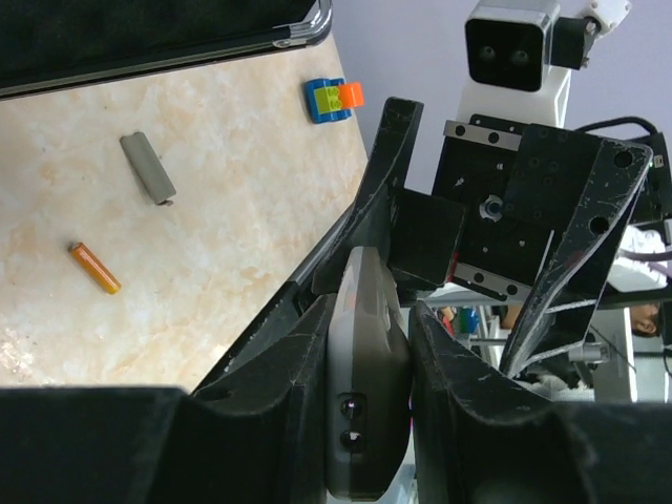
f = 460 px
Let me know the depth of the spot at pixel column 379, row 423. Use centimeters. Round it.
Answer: 10 centimeters.
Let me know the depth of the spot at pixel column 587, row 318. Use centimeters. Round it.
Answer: 22 centimeters.
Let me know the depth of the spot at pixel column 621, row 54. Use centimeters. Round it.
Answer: 62 centimeters.
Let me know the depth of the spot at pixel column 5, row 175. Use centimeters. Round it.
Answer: 29 centimeters.
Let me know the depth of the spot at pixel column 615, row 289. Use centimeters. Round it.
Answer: 50 centimeters.
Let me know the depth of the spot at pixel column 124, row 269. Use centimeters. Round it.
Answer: 36 centimeters.
